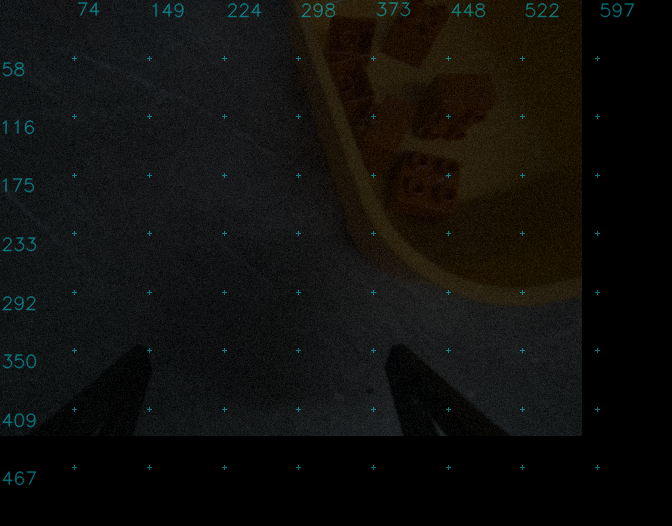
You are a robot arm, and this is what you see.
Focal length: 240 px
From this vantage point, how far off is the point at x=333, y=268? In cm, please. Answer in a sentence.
That's 15.5 centimetres.

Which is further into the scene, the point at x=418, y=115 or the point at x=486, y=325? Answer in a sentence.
The point at x=418, y=115, it's more distant.

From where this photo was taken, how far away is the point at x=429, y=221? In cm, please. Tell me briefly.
Looks like 16.0 centimetres.

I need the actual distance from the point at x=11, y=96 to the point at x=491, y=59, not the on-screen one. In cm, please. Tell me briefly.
Best guess: 39.5 centimetres.

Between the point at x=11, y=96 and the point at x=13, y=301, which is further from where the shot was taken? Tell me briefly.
The point at x=11, y=96, I'd say.

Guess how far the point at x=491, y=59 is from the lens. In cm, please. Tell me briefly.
About 19.5 centimetres.

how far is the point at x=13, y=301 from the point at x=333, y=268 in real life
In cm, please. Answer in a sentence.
It's about 21.2 centimetres.

